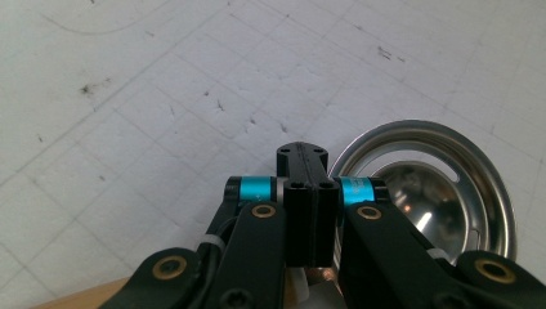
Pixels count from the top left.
I need the depth offset of the spot at pixel (367,99) relative to the spot at pixel (353,187), please. Give it in centimetres. Digits only.
=> 5.7
What distance is there between the spot at pixel (508,92) and the spot at pixel (448,70) (centimetres)? Digits only.
=> 3.2
Determine whether the spot at pixel (448,70) is located at a distance greater than 10 cm from the camera. (Y/N)
=> Y
How far off is the spot at pixel (62,219) from whoever took this picture (centimetres)? Digits only.
=> 9.9
